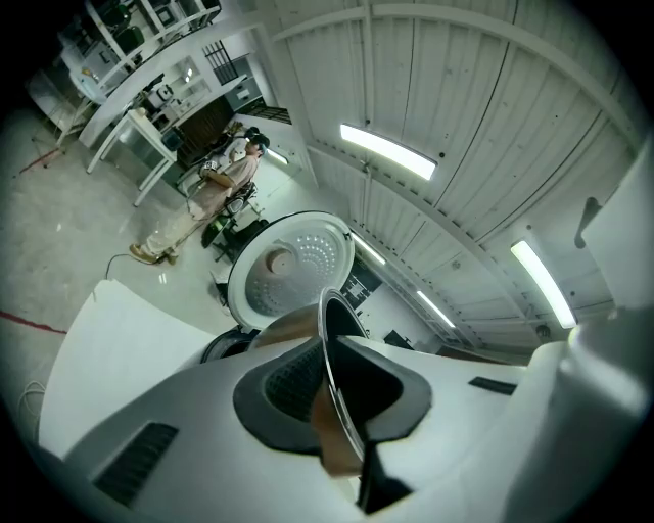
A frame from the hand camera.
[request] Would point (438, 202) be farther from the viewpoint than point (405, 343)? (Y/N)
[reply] N
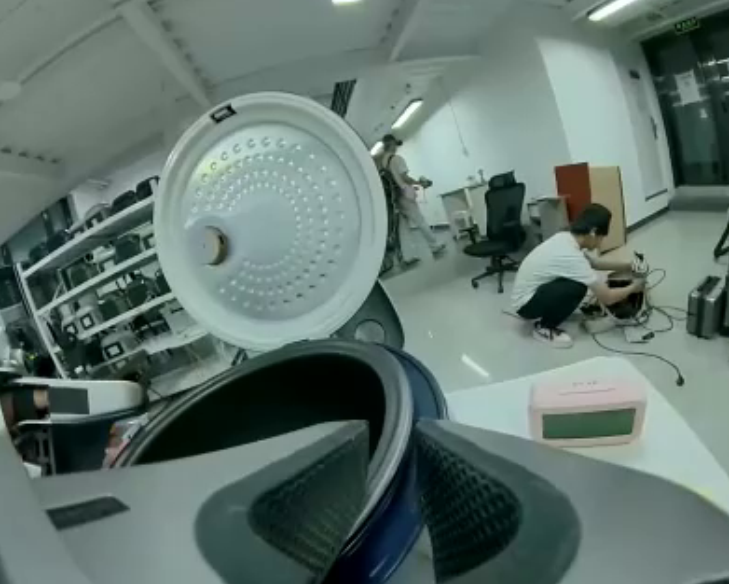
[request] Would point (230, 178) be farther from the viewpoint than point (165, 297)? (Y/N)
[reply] N
